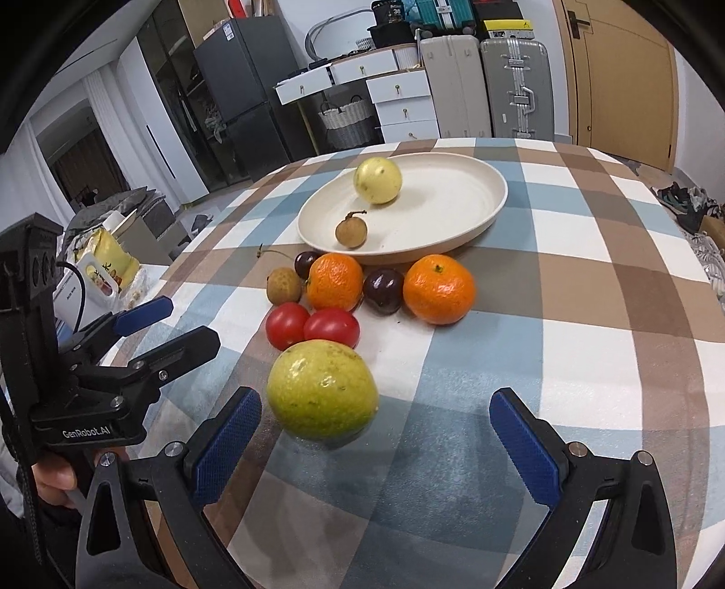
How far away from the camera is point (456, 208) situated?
0.288 meters

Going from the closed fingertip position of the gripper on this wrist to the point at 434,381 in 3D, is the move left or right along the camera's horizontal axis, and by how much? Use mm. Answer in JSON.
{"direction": "right", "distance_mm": 37}

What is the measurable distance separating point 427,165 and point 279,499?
1.359ft

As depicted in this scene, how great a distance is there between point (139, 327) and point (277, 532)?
17.7 cm

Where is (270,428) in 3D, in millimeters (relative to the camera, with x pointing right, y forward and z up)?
(-77, 180, -84)

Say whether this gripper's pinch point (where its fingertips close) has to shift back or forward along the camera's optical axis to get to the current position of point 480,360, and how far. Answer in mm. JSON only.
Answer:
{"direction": "forward", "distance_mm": 44}

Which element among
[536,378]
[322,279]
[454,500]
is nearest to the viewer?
[454,500]

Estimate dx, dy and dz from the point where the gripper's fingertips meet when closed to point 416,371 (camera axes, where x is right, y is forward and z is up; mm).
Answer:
(26, 53, -2)

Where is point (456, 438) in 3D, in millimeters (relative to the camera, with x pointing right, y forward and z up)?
(47, 146, -73)

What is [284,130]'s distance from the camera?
188.0 cm

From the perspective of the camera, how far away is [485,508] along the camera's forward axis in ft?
0.373

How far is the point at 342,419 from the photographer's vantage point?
0.130m

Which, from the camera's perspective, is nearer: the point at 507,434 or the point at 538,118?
the point at 507,434

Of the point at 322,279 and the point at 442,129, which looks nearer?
the point at 322,279

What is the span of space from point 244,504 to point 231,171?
3338mm

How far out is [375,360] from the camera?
7.72 inches

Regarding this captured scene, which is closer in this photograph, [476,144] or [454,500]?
[454,500]

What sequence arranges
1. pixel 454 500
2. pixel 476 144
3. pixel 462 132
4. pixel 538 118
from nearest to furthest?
pixel 454 500, pixel 476 144, pixel 538 118, pixel 462 132

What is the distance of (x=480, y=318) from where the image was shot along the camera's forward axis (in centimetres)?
19.4

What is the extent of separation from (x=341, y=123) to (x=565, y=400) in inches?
88.23

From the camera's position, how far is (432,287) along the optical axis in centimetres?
17.7

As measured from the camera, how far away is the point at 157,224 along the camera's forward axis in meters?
1.521

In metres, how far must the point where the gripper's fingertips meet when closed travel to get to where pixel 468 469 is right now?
0.072

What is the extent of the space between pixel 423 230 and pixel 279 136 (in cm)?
233.2

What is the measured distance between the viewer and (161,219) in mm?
1555

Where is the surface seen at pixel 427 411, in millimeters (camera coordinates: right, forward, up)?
(31, 162, -60)

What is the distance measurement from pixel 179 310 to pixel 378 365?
1.028 ft
